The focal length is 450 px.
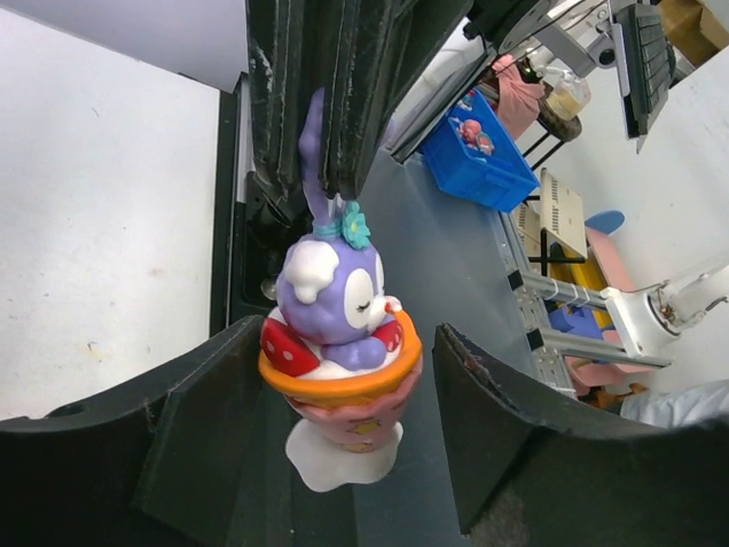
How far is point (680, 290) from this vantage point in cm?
84.7

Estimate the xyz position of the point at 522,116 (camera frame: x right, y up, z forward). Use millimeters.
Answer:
(481, 479, 1375)

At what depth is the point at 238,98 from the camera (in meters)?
0.686

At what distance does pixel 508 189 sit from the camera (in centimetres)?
85.6

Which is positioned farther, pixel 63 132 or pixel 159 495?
pixel 63 132

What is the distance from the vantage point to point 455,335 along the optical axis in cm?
12.5

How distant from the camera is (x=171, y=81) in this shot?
62.6 centimetres

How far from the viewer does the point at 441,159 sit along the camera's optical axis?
0.831 metres

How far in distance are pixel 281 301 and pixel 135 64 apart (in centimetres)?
63.7

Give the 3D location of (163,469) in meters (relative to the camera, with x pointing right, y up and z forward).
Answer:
(-0.034, -0.033, 0.075)

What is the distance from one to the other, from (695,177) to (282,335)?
234.1 cm

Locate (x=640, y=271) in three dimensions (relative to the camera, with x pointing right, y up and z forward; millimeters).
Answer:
(1269, 10, 2059)

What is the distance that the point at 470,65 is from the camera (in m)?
0.436

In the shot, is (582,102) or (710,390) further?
(582,102)

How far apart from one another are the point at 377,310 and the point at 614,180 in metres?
2.452

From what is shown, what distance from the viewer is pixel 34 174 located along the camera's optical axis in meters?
0.455

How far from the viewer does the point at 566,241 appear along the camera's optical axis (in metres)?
1.884

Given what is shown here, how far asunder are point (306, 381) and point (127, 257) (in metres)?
0.421

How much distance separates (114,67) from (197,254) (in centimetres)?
29.2

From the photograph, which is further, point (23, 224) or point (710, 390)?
point (710, 390)

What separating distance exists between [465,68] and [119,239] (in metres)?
0.392

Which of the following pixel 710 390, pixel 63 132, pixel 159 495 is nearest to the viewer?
pixel 159 495

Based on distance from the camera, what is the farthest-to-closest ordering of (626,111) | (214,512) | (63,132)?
(626,111) > (63,132) > (214,512)
